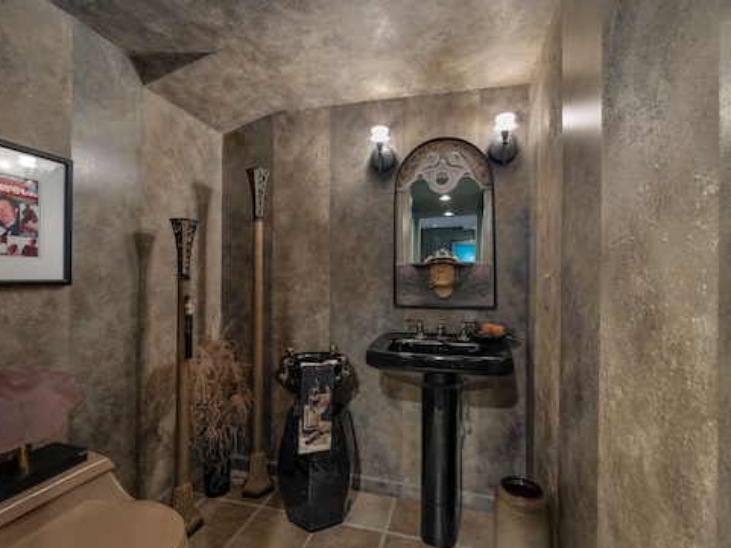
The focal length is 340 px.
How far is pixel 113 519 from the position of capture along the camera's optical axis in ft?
3.78

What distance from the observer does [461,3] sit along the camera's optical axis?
1.45 m

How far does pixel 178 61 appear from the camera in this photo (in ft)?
6.20

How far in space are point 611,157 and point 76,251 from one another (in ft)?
6.93

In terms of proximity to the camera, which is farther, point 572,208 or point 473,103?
point 473,103

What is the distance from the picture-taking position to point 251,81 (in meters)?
2.04

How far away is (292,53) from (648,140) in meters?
1.73

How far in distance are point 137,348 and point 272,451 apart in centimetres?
113

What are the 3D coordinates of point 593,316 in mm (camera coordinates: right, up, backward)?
(647, -123, -920)

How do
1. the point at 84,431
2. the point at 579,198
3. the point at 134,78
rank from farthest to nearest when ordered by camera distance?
1. the point at 134,78
2. the point at 84,431
3. the point at 579,198

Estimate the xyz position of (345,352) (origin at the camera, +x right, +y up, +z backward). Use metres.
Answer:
(-0.12, -0.54, -2.24)

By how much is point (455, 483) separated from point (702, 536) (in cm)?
141

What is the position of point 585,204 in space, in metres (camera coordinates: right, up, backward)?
(0.66, 0.20, -0.99)

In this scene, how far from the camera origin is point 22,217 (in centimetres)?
143

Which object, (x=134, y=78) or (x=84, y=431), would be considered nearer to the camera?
(x=84, y=431)

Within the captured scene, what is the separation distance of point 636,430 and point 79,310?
7.04ft

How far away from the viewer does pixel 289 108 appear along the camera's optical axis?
236cm

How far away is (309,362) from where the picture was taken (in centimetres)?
199

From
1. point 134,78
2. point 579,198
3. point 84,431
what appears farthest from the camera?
point 134,78

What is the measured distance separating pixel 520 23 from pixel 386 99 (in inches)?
34.8

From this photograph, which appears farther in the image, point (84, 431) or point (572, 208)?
point (84, 431)

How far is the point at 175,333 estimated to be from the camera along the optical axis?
2.14m

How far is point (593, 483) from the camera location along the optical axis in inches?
34.2
